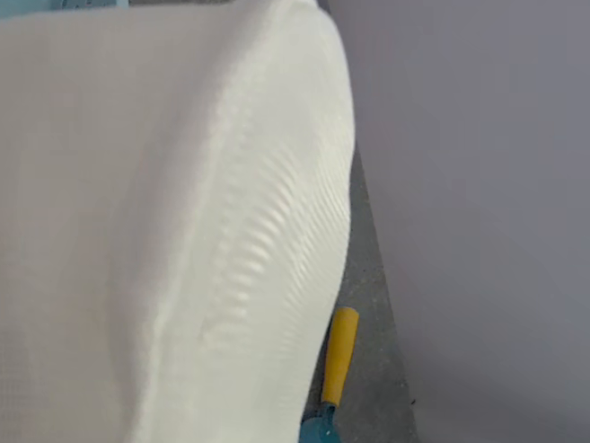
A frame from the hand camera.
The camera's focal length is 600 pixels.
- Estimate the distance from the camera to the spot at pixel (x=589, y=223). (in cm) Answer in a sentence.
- From where the picture was taken, the spot at pixel (x=589, y=223) is about 71.3 cm away.
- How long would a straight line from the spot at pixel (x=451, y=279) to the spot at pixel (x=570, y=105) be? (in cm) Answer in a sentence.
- The actual distance between the spot at pixel (x=451, y=279) and the spot at pixel (x=570, y=105) is close to 20.5 cm.
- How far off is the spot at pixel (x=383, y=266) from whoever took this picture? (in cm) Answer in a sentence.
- Seen from the camera, the spot at pixel (x=383, y=266) lies at a depth of 81.7 cm.
